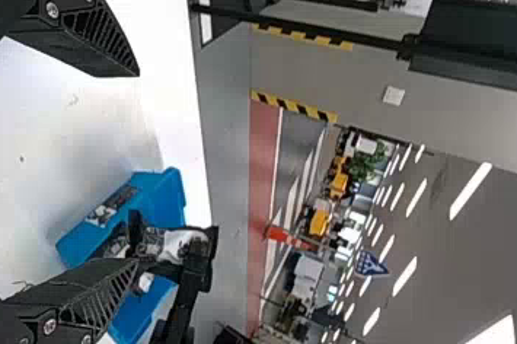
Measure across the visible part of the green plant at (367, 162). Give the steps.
Real size ≈ 78.9 cm
Endpoints: (355, 155), (375, 166)
Size in the image = √((375 - 355)² + (166 - 155)²) = 23 px
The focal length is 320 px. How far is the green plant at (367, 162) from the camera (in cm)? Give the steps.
Distance = focal length × real size / size in the image = 320 × 78.9 / 23 = 1097.7 cm
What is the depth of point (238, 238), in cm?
404.4
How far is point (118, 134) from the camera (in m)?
0.504
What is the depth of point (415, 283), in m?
5.254
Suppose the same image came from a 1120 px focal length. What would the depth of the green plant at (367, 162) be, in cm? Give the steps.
Distance = focal length × real size / size in the image = 1120 × 78.9 / 23 = 3842.1 cm
